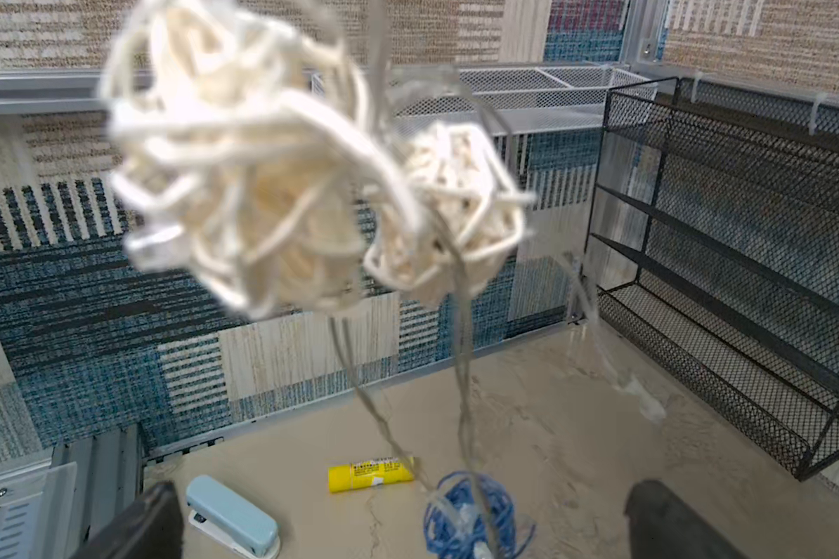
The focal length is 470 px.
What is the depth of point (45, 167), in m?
0.46
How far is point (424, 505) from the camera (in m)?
0.52
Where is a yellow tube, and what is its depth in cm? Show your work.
Pixel: (369, 472)
Opposite edges: (328, 480), (406, 468)
Span in the image = √((406 − 328)² + (480 − 468)²) = 79 px
Actual span ≈ 8.8 cm
Distance from the camera = focal length × actual span ÷ span in the image = 470 × 8.8 ÷ 79 = 52.4 cm
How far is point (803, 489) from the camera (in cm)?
55.3
